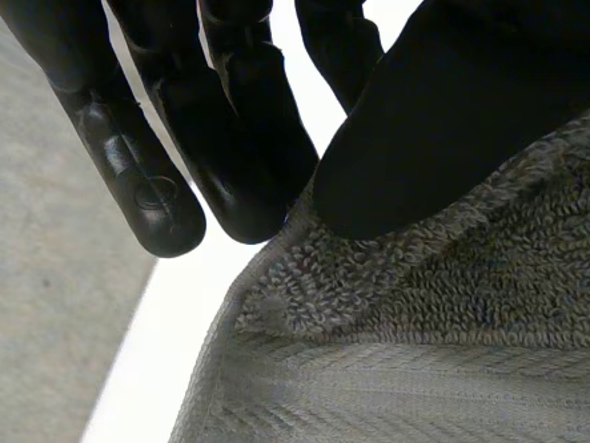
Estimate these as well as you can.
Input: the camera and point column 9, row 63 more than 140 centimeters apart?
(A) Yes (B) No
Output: B
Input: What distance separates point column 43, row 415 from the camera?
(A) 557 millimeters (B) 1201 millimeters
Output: A
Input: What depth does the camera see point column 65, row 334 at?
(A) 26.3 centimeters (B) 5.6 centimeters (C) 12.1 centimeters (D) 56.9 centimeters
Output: D
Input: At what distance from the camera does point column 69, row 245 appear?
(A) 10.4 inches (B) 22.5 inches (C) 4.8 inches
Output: B
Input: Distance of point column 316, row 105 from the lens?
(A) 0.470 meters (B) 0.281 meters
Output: A
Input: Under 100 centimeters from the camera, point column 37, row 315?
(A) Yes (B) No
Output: A
